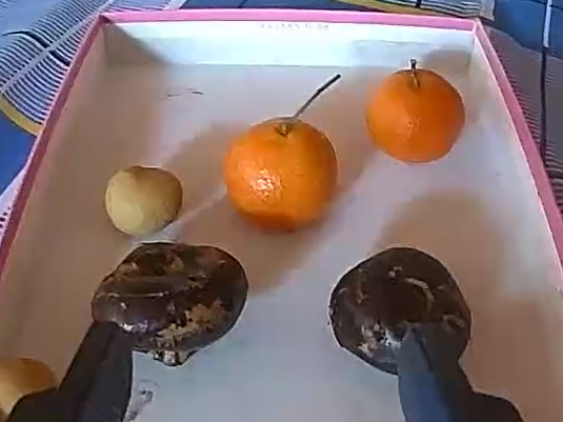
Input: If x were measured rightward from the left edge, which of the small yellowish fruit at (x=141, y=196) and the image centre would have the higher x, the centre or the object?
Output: the centre
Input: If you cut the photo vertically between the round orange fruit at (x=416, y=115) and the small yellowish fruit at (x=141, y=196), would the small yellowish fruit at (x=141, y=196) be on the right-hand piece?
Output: no
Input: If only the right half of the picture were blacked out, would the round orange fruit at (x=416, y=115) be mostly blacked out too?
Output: yes
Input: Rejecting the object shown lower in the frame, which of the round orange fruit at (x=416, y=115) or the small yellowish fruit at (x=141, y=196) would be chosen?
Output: the round orange fruit
